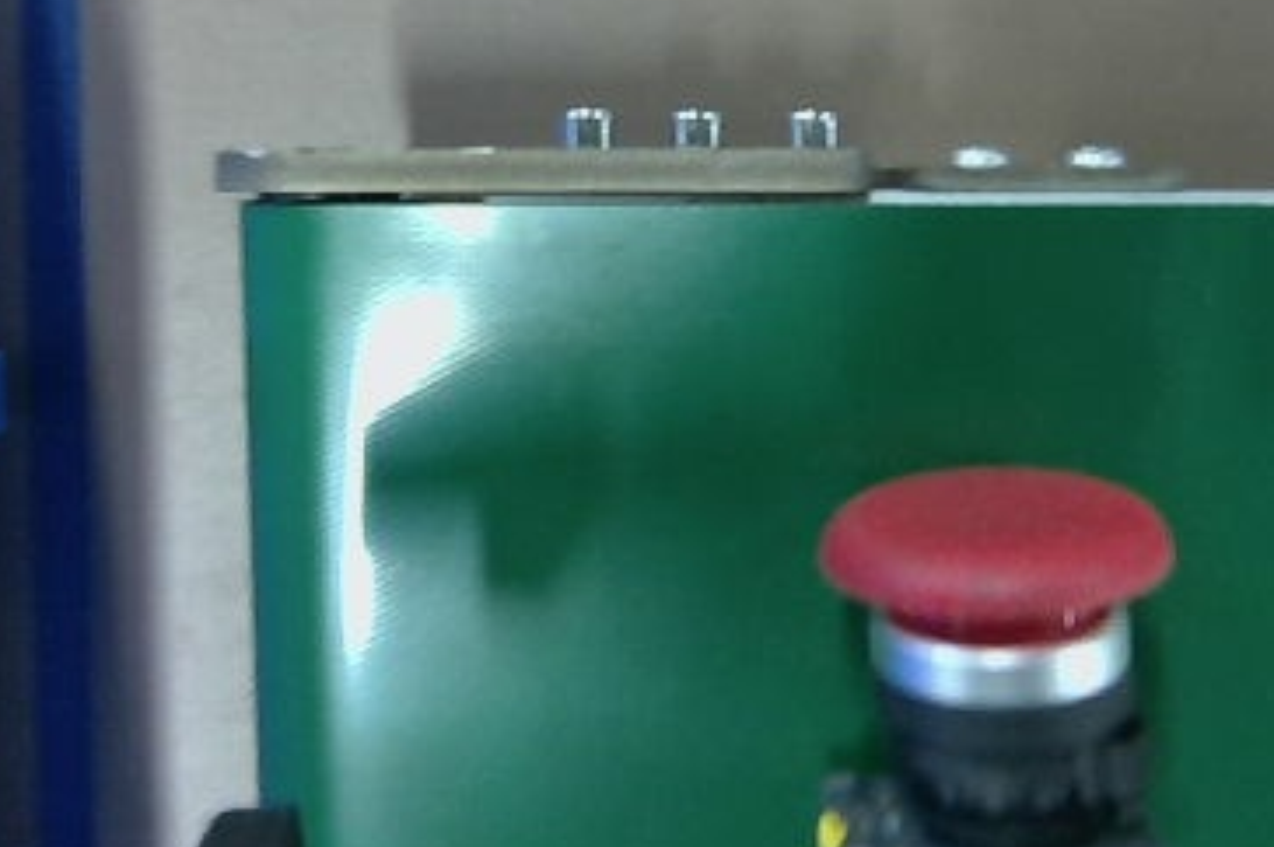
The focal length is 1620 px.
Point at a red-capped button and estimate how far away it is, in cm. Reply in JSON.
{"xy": [964, 551], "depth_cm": 19.9}
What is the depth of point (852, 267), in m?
0.20
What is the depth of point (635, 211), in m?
0.20
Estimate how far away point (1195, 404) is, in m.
0.20
